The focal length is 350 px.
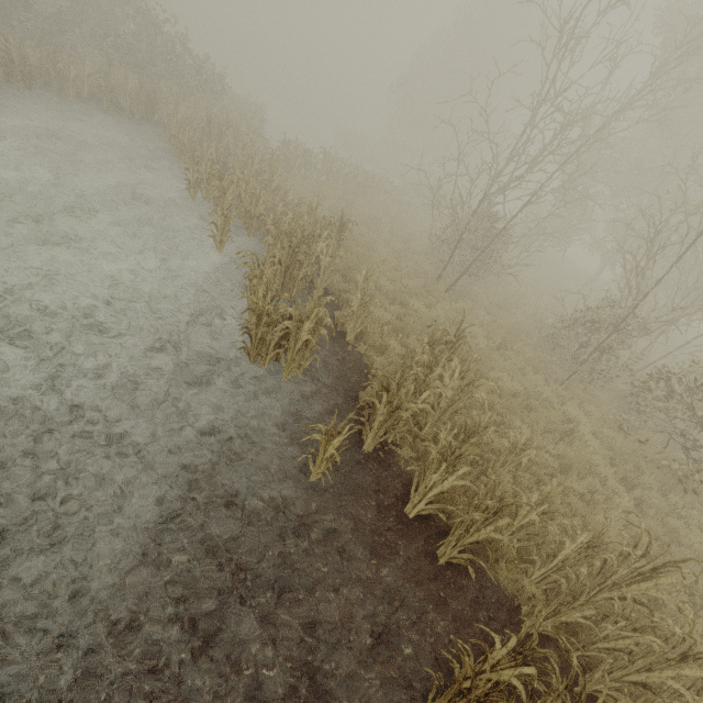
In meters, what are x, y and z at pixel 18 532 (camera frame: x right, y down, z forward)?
(-3.51, 1.90, 3.70)

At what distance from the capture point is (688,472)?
8391 mm

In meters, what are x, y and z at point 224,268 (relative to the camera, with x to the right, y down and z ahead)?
(-3.45, -2.25, 9.55)

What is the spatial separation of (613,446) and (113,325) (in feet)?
37.2

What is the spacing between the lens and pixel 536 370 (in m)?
10.5

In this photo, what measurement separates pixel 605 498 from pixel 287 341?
7462mm

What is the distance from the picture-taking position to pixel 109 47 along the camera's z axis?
20.4 metres

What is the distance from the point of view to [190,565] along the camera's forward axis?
3.98 meters

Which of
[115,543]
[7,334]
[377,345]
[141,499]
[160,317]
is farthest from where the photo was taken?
[377,345]

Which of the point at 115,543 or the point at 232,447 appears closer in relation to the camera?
the point at 115,543

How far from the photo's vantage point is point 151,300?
24.4 ft

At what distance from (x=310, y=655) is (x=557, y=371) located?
9.90 meters

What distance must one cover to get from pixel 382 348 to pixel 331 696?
260 inches

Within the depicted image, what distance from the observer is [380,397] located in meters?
5.78

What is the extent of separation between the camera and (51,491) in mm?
4086

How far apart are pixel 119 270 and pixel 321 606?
7802 mm

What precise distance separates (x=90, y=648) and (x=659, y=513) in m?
9.85

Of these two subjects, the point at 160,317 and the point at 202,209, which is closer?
the point at 160,317

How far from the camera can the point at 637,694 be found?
436cm

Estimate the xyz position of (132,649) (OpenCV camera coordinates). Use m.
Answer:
(-2.06, 2.80, 3.30)

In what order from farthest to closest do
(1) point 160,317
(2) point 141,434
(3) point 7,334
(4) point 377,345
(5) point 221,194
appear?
(5) point 221,194
(4) point 377,345
(1) point 160,317
(3) point 7,334
(2) point 141,434

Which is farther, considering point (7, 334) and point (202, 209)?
point (202, 209)

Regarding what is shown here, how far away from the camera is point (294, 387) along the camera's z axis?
6824mm
